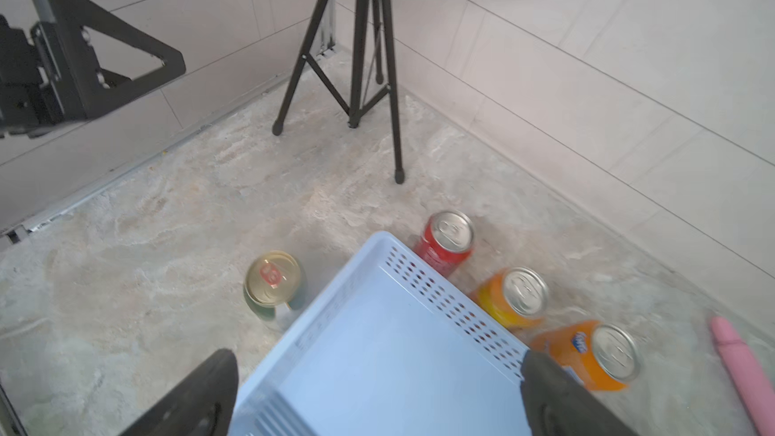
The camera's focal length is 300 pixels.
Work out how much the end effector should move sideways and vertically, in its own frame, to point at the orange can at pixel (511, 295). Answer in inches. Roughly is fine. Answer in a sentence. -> The in-plane displacement from the gripper axis to the orange can at pixel (511, 295) amounts to 6 in to the right and 6 in down.
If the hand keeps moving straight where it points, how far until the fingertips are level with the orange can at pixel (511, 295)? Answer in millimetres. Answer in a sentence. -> Only counting the approach direction, the orange can at pixel (511, 295) is forward of the fingertip plane by 188 mm.
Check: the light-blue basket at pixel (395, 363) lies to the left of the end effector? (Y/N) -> N.
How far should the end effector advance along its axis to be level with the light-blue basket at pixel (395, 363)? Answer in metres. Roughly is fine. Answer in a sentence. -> Ignoring sideways offset, the light-blue basket at pixel (395, 363) is ahead of the fingertips along the gripper's axis by 0.19 m.
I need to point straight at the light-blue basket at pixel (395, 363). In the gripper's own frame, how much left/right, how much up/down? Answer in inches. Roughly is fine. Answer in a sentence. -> In the gripper frame, pointing the fingers straight at the light-blue basket at pixel (395, 363) calls for a shift of 1 in to the right and 10 in down.
